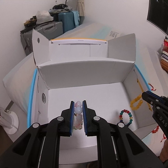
Q1. Which one is more distant from the lens: the open white box at (104, 72) or the spot at pixel (96, 126)?
A1. The open white box at (104, 72) is deeper.

Q2. Based on this photo, what's the distance between the open white box at (104, 72) and the spot at pixel (53, 108)? No need to be exact.
A2. I'd say 21 cm.

Q3. How far off is the spot at pixel (53, 108) from whoever took this picture? No need to be exact.
A3. Approximately 25 cm.

Q4. Compute the norm of the vector from the spot at pixel (118, 80) to the spot at pixel (98, 63). No need to be exact.
A4. roughly 15 cm

Q5. The spot at pixel (112, 103) closer than the spot at pixel (87, 42)? Return a boolean.
A5. true

Q6. What depth does the camera see the spot at pixel (115, 27) at? No need to be exact.
A6. Roughly 91 cm from the viewpoint.

